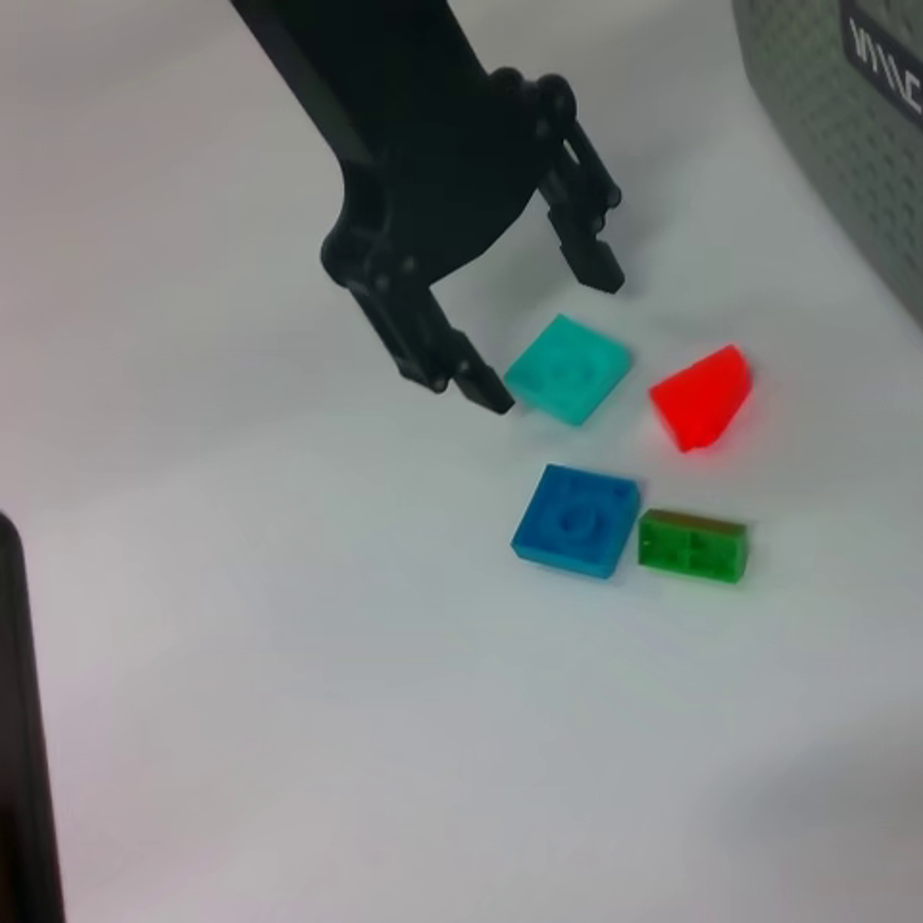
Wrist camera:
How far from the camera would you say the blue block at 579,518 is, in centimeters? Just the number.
36.4
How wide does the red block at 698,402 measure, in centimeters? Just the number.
3.3
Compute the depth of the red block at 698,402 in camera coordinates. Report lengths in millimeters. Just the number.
371
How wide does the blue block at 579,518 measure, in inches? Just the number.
1.3
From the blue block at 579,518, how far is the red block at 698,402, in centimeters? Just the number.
5.3
